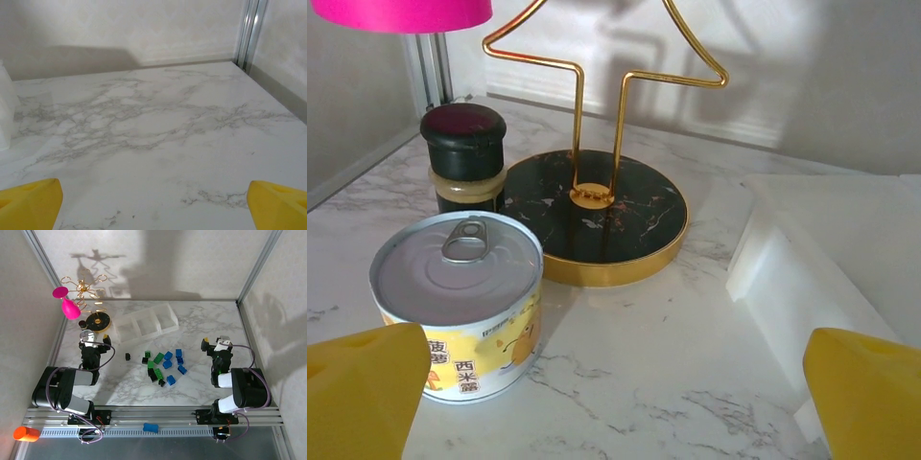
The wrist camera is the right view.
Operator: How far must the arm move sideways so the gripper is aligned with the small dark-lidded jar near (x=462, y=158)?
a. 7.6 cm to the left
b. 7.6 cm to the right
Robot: a
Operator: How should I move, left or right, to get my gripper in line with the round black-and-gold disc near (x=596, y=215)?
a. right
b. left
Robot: b
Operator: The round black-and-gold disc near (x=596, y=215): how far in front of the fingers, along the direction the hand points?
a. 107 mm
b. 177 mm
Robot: b
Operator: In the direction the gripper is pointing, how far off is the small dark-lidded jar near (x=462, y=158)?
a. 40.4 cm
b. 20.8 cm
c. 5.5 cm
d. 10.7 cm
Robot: d
